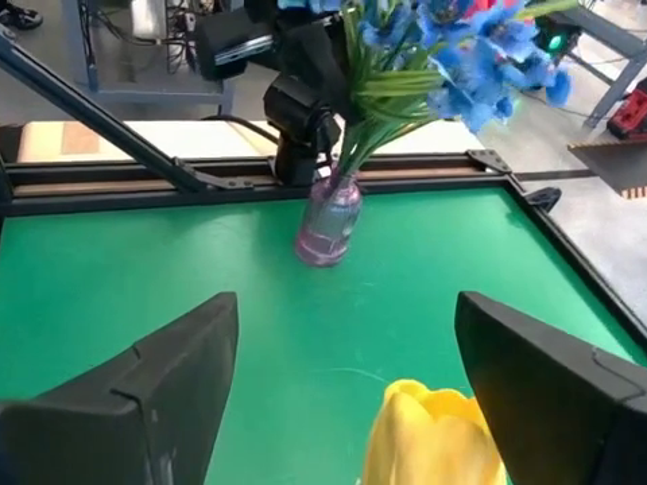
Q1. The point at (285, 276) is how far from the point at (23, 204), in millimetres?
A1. 307 mm or so.

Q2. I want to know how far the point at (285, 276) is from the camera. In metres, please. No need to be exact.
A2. Its depth is about 0.51 m.

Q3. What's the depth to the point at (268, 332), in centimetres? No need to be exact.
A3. Roughly 46 cm from the viewpoint.

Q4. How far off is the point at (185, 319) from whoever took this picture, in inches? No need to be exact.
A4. It's about 3 in away.

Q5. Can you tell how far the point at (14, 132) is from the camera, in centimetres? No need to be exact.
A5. I'd estimate 57 cm.

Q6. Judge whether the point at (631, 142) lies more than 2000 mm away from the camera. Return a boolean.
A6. true

